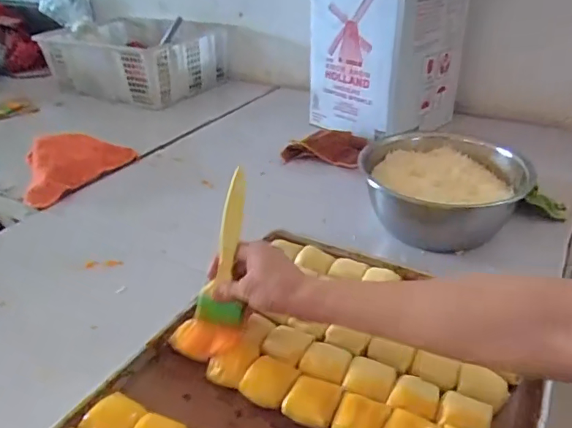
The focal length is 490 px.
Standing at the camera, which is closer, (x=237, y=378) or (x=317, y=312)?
(x=317, y=312)

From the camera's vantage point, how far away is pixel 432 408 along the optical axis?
0.469 metres

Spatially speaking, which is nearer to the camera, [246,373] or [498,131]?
[246,373]

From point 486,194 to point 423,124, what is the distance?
367 mm

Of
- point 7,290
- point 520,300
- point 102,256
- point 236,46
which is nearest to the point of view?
point 520,300

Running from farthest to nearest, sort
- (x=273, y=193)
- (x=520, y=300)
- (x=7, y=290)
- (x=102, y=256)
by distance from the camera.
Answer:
(x=273, y=193)
(x=102, y=256)
(x=7, y=290)
(x=520, y=300)

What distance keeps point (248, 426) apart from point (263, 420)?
0.016m

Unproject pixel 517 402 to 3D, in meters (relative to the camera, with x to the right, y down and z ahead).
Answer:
(0.225, 0.183, 0.471)

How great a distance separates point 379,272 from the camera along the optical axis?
0.640 meters

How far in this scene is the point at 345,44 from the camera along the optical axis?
940mm

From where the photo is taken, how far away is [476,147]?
0.794m

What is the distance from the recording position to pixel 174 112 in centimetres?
128.9

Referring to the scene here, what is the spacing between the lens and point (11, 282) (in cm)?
66.6

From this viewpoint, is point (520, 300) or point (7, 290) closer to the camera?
point (520, 300)

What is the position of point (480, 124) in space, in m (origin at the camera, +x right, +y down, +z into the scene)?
(0.455, -0.210, 1.136)

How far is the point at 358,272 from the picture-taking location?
655 mm

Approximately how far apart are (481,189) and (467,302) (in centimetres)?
39.3

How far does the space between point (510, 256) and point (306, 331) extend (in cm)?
35.9

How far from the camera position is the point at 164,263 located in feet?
2.390

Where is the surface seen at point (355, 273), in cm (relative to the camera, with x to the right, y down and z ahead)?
(9.4, 8.0, 65.5)

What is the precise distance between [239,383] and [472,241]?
15.90 inches

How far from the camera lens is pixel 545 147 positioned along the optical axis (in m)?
1.172

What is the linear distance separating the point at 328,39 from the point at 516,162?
439 millimetres
